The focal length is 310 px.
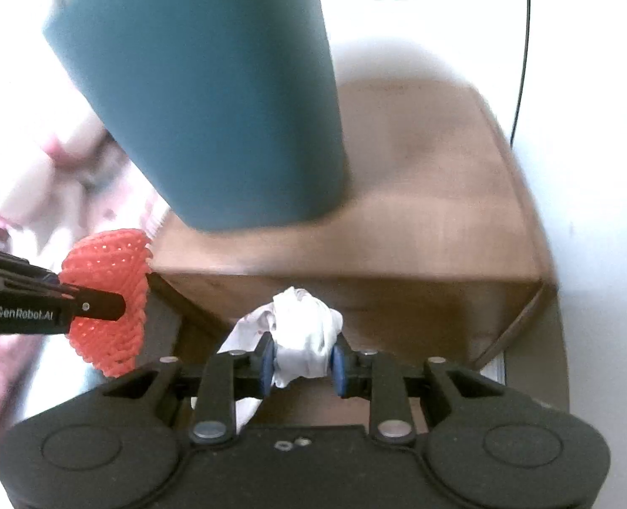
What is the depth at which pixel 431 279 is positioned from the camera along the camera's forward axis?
29.0 centimetres

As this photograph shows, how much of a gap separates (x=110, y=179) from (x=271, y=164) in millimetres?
378

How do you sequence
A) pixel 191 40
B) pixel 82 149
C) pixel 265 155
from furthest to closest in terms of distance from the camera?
pixel 82 149 → pixel 265 155 → pixel 191 40

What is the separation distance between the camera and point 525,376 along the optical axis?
1.338ft

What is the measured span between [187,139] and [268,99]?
77 millimetres

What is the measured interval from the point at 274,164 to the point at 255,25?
0.408 ft

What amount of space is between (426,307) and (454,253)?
8.8 centimetres

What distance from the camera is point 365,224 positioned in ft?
1.050

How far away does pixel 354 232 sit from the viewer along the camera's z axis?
1.042ft

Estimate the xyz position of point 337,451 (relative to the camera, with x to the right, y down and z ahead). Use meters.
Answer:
(0.005, 0.037, 0.051)

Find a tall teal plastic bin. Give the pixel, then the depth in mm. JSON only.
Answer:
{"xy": [209, 106], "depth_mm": 208}

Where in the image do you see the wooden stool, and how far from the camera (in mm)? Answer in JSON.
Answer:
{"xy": [415, 215], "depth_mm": 315}

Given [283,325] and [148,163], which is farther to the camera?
[148,163]

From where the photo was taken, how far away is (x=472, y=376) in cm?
7.9

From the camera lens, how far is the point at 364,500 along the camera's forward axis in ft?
0.125

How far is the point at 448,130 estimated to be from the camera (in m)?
0.385

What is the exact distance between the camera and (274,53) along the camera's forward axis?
7.14 inches

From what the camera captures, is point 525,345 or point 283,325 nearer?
point 283,325

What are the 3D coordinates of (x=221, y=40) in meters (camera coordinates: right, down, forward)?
(-0.058, -0.140, 0.164)

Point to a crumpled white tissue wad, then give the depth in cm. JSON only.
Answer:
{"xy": [302, 329], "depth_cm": 12.2}
